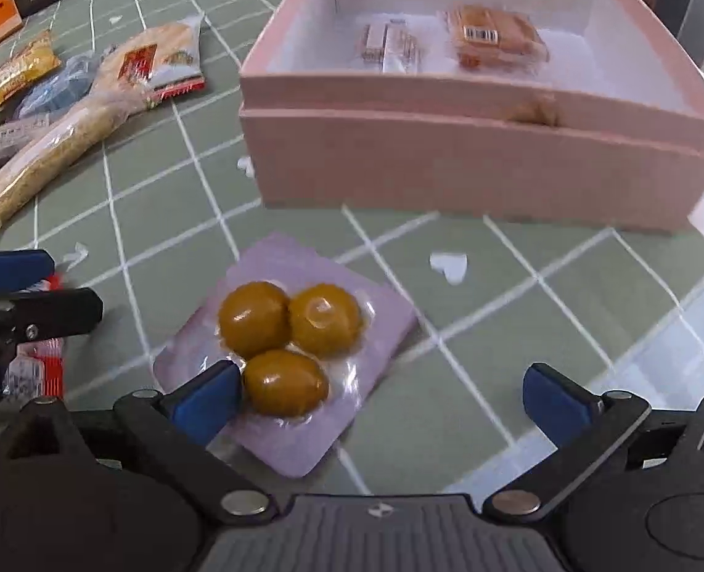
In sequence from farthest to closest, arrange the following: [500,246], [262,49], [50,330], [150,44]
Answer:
[150,44] > [500,246] > [262,49] > [50,330]

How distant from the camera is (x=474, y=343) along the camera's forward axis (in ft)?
0.529

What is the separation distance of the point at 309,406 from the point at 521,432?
0.234 feet

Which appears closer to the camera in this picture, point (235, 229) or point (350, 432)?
point (350, 432)

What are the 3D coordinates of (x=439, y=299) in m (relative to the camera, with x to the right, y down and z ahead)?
(0.033, 0.005, 0.172)

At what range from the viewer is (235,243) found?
191mm

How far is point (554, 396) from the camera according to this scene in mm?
111

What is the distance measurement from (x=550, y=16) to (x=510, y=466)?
29.7 cm

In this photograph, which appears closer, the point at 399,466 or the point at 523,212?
the point at 399,466

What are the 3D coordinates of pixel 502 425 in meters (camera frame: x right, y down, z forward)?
(0.050, 0.048, 0.145)

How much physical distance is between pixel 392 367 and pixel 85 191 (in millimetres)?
187

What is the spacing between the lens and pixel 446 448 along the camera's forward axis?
0.468 ft

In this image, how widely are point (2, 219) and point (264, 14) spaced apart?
0.238 meters

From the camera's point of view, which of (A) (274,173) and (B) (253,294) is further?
(A) (274,173)

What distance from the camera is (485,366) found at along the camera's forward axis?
157 mm

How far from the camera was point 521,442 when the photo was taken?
0.141m

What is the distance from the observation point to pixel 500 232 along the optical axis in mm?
185

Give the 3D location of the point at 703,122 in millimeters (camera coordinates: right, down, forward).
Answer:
(131, -60, 127)

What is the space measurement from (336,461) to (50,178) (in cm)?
21.6

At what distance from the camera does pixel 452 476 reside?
13.8cm

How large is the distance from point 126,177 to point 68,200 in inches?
1.49

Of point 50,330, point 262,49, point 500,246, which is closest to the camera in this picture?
point 50,330

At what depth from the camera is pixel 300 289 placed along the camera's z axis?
17.5cm
